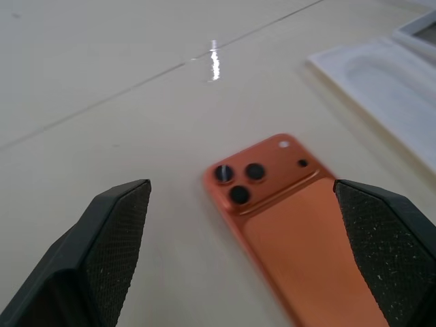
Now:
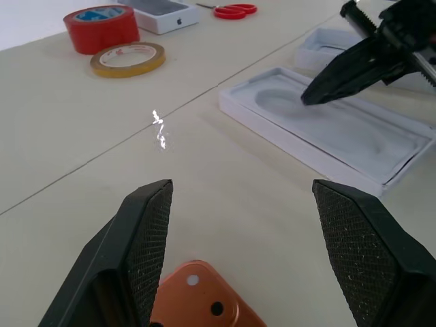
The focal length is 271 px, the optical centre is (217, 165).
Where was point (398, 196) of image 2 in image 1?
out of view
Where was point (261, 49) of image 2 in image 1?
out of view
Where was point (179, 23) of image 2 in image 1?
out of view
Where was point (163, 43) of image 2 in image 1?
out of view
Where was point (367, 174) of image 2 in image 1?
out of view
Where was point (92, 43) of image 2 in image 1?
out of view
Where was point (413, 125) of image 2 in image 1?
out of view
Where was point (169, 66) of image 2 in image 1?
out of view
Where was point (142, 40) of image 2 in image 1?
out of view
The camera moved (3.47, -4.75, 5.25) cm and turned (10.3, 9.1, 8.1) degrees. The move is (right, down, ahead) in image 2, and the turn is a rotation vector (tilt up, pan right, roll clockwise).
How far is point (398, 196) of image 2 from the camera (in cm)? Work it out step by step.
Match in image 1: out of view, so can't triangulate
Estimated depth ~ 18.7 cm
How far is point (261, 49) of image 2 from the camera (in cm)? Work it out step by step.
Match in image 1: out of view, so can't triangulate
Estimated depth ~ 40.1 cm
